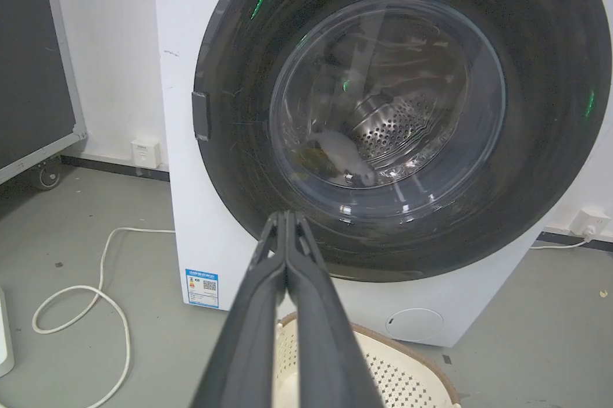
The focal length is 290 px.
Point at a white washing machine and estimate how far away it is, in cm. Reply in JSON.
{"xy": [396, 117], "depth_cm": 41.1}
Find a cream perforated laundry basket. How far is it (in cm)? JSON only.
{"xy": [414, 385], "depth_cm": 47.3}
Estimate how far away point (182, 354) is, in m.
0.568
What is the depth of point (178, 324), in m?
0.621
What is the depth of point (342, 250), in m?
0.448
